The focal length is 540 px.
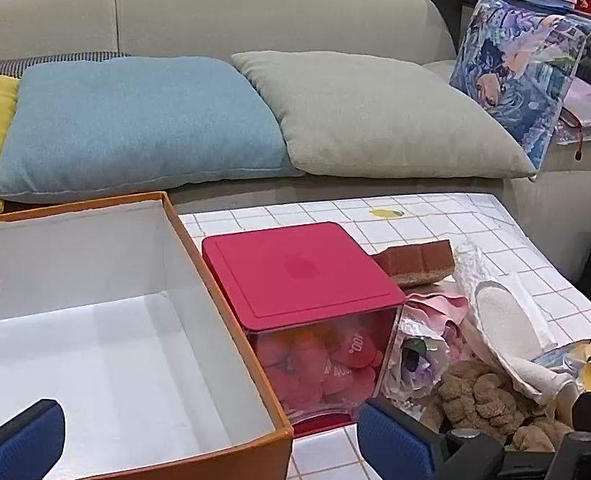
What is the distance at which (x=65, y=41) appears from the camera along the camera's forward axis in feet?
3.838

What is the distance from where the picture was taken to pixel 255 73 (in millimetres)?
929

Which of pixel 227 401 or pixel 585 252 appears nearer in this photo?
pixel 227 401

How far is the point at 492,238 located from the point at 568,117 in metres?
0.490

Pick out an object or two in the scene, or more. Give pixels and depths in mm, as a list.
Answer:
- orange box (94, 374): 417 mm

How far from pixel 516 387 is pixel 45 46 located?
1.249m

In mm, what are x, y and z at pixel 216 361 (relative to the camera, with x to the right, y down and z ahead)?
(-55, 86, 371)

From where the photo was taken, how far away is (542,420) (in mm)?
352

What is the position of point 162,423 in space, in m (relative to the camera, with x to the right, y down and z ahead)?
(-0.100, 0.141, 0.383)

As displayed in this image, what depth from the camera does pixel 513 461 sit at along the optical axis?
0.316ft

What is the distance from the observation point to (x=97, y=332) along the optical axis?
0.461 metres

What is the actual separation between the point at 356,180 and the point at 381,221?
0.143m

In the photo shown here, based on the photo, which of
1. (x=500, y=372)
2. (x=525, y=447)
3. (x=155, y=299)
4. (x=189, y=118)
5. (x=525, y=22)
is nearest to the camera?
(x=525, y=447)

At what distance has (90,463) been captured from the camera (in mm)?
341

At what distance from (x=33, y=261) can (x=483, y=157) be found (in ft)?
2.262

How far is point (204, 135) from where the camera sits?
0.717 m

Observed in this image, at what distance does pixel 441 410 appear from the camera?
39.2 centimetres

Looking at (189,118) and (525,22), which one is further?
(525,22)
